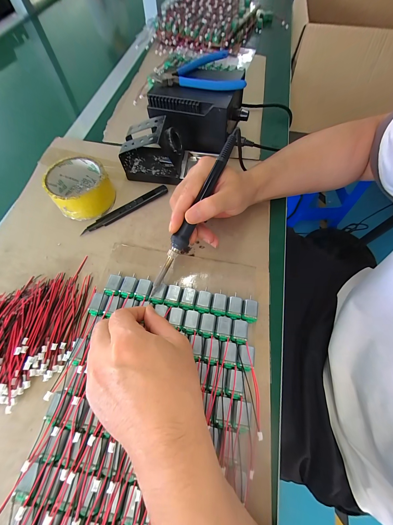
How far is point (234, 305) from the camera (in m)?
0.253
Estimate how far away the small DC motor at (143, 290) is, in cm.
26.5
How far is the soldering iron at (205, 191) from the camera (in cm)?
24.2
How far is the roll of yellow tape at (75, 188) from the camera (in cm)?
31.3
